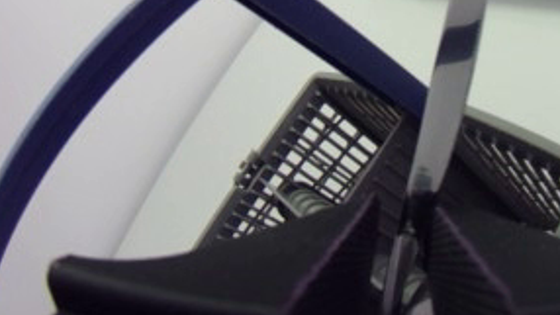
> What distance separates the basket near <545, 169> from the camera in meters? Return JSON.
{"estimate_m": 0.110}
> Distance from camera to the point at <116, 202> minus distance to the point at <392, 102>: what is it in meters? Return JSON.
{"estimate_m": 0.526}
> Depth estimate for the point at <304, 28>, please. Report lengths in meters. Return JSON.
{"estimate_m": 0.117}
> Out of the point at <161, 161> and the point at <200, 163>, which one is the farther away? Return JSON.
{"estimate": "point at <161, 161>"}
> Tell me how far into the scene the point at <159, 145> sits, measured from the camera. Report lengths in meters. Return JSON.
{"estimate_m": 0.679}
